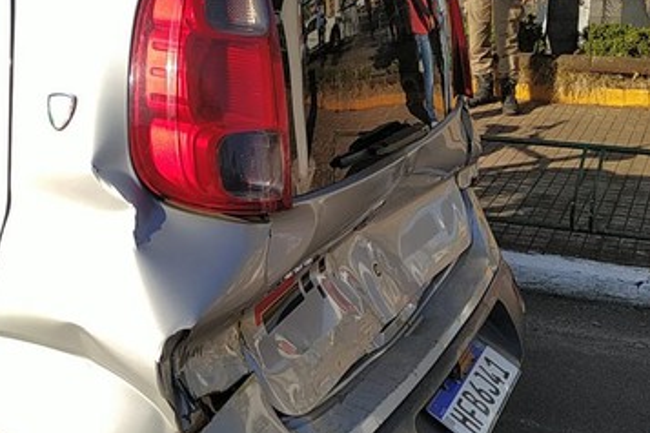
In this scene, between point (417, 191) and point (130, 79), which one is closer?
point (130, 79)

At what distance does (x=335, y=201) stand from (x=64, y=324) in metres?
0.70

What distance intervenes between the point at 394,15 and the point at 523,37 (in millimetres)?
6348

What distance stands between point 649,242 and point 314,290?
317 centimetres

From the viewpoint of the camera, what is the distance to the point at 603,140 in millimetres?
6955

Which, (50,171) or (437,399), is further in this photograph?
(437,399)

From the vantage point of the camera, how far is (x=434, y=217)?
2.82 metres

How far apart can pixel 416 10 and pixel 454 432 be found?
3.85ft

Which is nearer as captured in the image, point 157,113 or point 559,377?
point 157,113

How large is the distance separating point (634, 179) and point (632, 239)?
1.15m

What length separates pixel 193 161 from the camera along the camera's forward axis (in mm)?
1916

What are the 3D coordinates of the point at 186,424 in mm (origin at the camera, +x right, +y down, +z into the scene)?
(-267, 402, 1868)

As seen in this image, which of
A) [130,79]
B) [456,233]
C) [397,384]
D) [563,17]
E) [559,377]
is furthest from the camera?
[563,17]

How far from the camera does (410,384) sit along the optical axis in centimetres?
245

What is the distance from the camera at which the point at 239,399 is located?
1.98 metres

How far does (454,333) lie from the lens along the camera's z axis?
2.70 metres

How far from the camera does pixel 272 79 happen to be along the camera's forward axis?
2.00 m

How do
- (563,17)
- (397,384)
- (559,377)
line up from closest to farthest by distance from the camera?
1. (397,384)
2. (559,377)
3. (563,17)

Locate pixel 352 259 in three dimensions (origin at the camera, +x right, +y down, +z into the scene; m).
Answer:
(0.07, 0.11, 2.41)

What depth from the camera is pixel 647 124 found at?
738 cm

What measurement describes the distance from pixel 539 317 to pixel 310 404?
8.06 feet

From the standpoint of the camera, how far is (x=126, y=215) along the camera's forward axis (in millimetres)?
1865

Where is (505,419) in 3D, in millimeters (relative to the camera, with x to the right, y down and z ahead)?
(656, 739, 3533)
